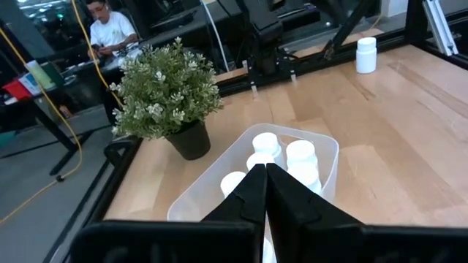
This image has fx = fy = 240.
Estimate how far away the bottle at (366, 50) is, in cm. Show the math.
True size ≈ 7.7 cm
Edge pixels: (366, 37), (366, 73)
Size in the image = 73 - 37 = 36 px
Depth = focal length * true size / size in the image = 240 * 7.7 / 36 = 51.3 cm
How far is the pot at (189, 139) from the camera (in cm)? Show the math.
True size ≈ 6.6 cm
Edge pixels: (177, 150), (206, 131)
Size in the image = sqrt((206 - 177)^2 + (150 - 131)^2) = 35 px
Depth = focal length * true size / size in the image = 240 * 6.6 / 35 = 45.3 cm
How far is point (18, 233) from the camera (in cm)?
174.0
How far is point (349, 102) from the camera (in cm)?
47.3
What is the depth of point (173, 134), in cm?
41.9
